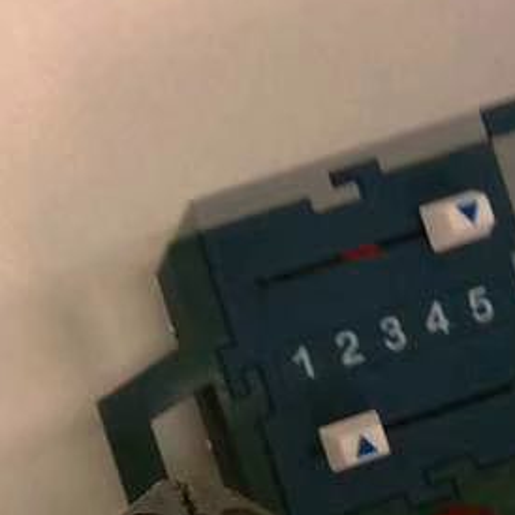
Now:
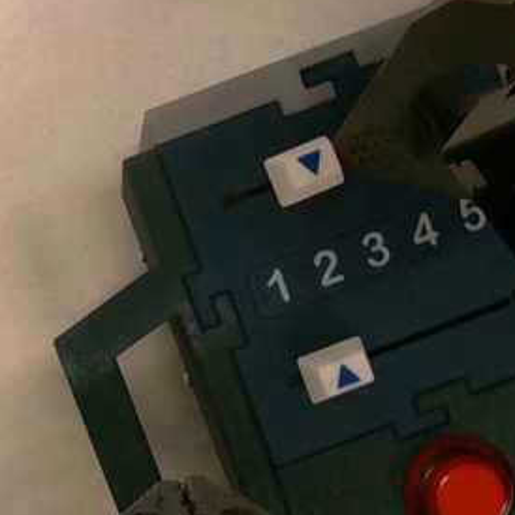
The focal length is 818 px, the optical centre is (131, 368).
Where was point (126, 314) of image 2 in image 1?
[163, 381]
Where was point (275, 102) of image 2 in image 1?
[305, 198]
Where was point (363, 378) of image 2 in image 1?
[380, 450]
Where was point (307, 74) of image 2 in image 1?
[335, 175]
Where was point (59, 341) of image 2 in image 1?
[101, 402]
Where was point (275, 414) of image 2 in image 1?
[297, 479]
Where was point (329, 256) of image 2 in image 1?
[350, 337]
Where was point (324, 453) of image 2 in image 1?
out of view
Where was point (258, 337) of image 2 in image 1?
[283, 407]
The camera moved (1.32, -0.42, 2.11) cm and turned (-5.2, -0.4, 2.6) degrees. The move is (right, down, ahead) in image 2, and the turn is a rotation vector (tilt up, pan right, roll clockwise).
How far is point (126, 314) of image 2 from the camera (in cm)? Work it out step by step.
Match in image 1: (163, 381)
Lens distortion: small
With the camera's turn undone = (163, 381) rotated by (5.2, 0.4, -2.6) degrees = (168, 305)
Shift in x = 168 - 126 = 42 px
Pixels from centre = 168 - 131 = 37 px
Depth = (focal length × move right - pixels from centre × move ahead) / shift = (818 × 1.32 - 37 × 2.11) / 42 = (1079.76 - 78.07) / 42 = 1001.69 / 42 = 23.8 cm
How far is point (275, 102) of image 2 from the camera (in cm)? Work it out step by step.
Match in image 1: (305, 198)
Lens distortion: small
With the camera's turn undone = (305, 198) rotated by (5.2, 0.4, -2.6) degrees = (305, 110)
Shift in x = 305 - 275 = 30 px
Pixels from centre = 305 - 131 = 174 px
Depth = (focal length × move right - pixels from centre × move ahead) / shift = (818 × 1.32 - 174 × 2.11) / 30 = (1079.76 - 367.14) / 30 = 712.62 / 30 = 23.8 cm
